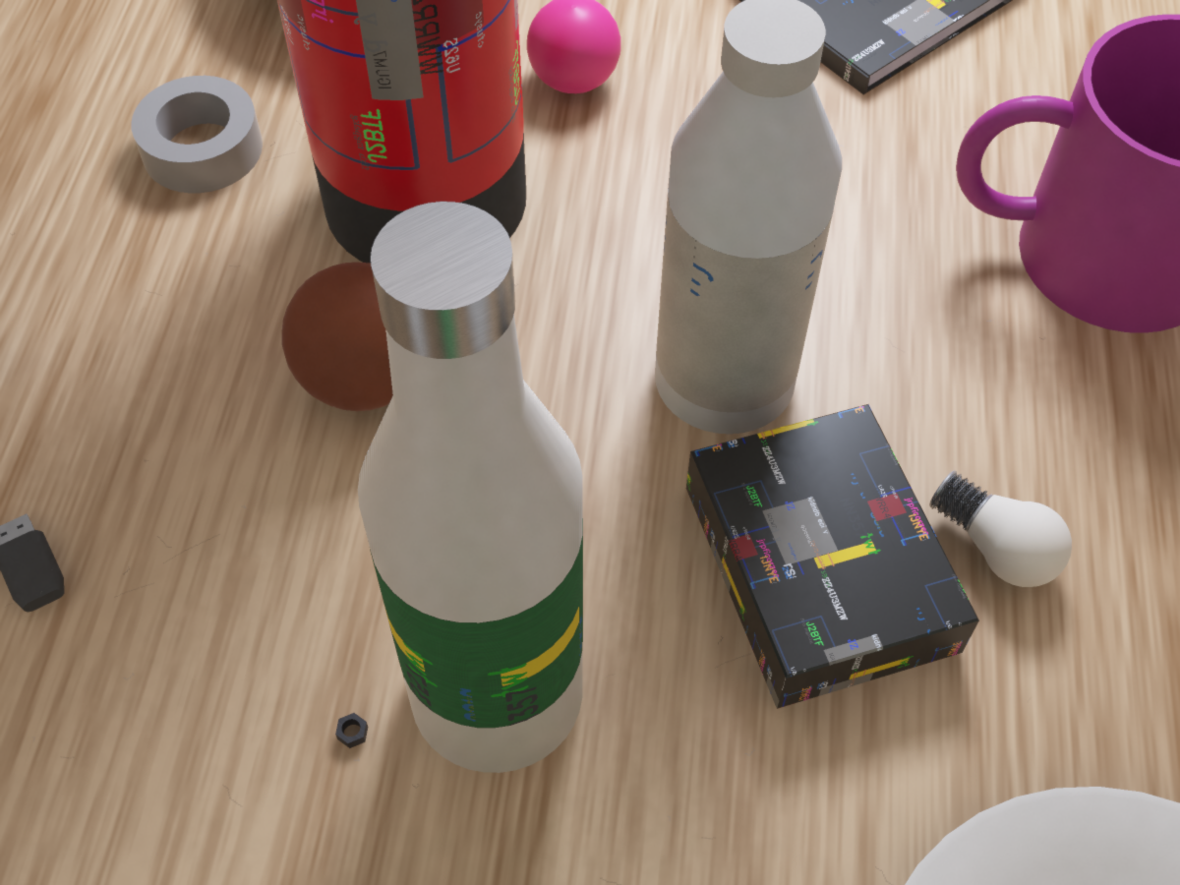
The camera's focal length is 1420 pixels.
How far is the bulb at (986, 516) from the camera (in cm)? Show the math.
Actual span ≈ 5.2 cm
Edge pixels: (939, 485), (1063, 568)
Span in pixels = √((1063 - 939)² + (568 - 485)²) = 149 px
Distance from the camera = focal length · actual span / span in pixels = 1420 · 5.2 / 149 = 49.6 cm
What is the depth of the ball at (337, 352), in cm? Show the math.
Actual span ≈ 5.3 cm
Edge pixels: (319, 271), (350, 410)
Span in pixels = √((350 - 319)² + (410 - 271)²) = 142 px
Distance from the camera = focal length · actual span / span in pixels = 1420 · 5.3 / 142 = 53.0 cm
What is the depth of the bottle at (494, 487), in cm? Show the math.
Actual span ≈ 5.8 cm
Edge pixels: (358, 487), (582, 487)
Span in pixels = 582 - 358 = 224 px
Distance from the camera = focal length · actual span / span in pixels = 1420 · 5.8 / 224 = 36.8 cm
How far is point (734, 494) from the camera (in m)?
0.507
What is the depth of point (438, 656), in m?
0.406
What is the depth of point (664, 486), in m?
0.541
